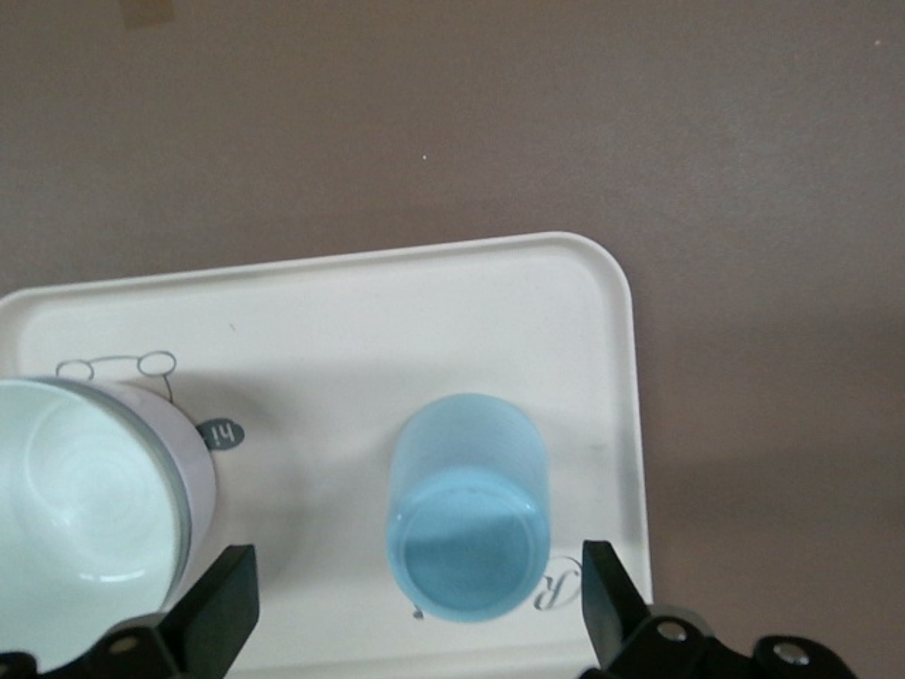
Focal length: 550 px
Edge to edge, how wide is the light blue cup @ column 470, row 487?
5.4 cm.
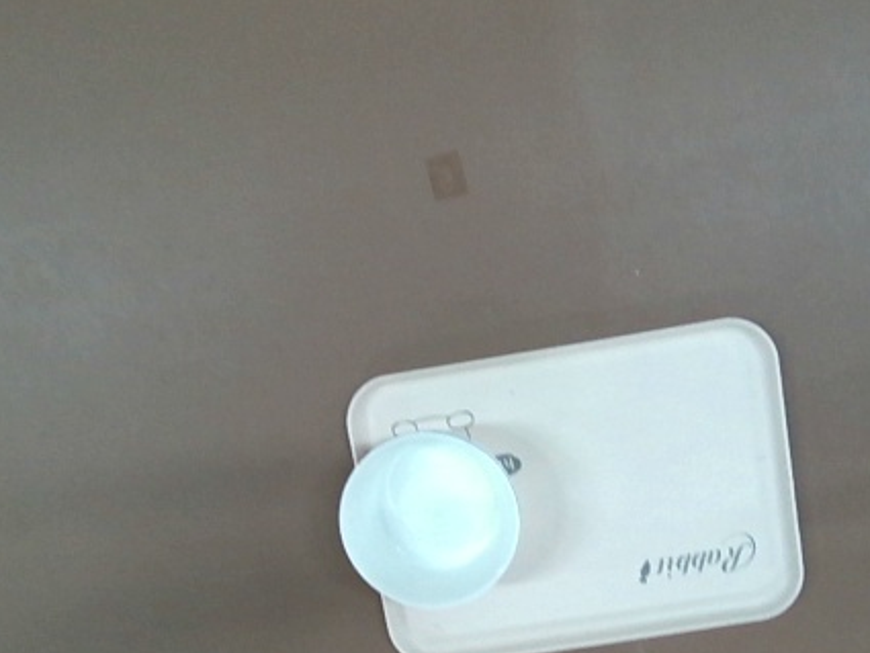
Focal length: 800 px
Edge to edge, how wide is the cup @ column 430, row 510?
12.1 cm.
